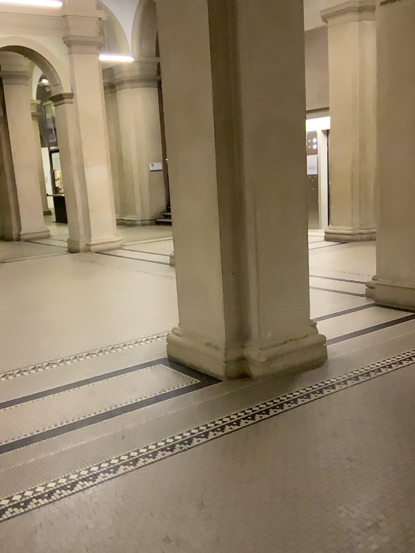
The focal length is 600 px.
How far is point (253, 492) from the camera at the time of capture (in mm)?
2936

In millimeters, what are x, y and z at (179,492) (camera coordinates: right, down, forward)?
(-139, 1068, 2966)

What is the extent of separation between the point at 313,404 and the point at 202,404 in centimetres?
74

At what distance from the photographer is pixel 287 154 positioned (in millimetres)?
4459

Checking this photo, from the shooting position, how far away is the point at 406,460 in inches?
124

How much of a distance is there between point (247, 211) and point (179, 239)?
2.11ft

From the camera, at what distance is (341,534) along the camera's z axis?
101 inches

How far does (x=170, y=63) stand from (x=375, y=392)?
8.95 ft

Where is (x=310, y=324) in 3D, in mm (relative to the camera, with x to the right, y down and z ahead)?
(823, 389, 4881)

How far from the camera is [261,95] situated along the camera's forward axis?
4.35 meters

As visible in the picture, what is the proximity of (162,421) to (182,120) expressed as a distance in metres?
2.18

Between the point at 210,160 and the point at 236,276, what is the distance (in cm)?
88

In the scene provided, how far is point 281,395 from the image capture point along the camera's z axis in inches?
163

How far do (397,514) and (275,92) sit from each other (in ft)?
9.60

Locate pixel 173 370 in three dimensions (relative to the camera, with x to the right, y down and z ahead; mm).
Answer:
(-272, 755, 4846)

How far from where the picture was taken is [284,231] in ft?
14.8

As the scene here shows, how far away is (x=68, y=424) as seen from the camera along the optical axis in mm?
3858

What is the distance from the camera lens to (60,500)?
2.92m
